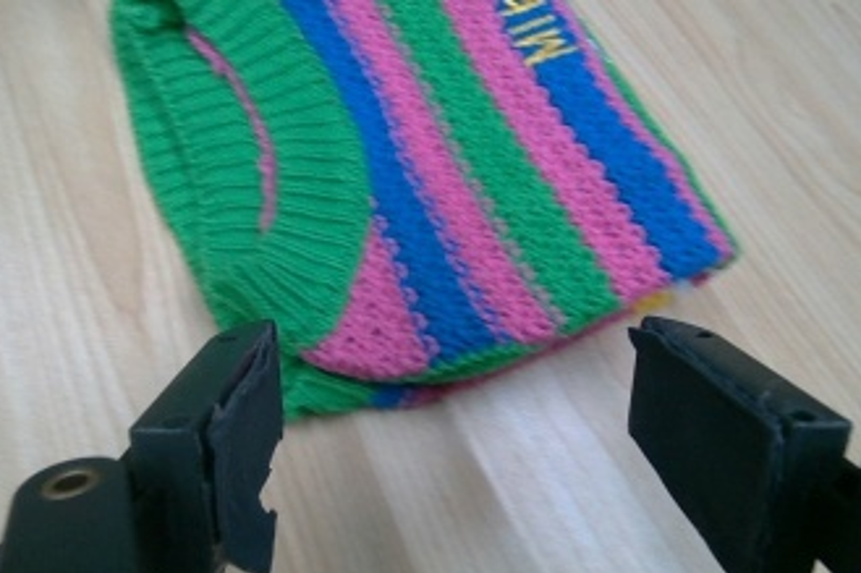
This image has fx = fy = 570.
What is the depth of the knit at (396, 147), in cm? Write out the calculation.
True size: about 12.4 cm
Endpoints: (179, 240), (605, 59)
Size in the image = sqrt((605 - 179)^2 + (240 - 59)^2) = 463 px
Depth = focal length * true size / size in the image = 570 * 12.4 / 463 = 15.3 cm
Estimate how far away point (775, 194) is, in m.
0.19
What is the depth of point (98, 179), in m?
0.15
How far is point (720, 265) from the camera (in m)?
0.14
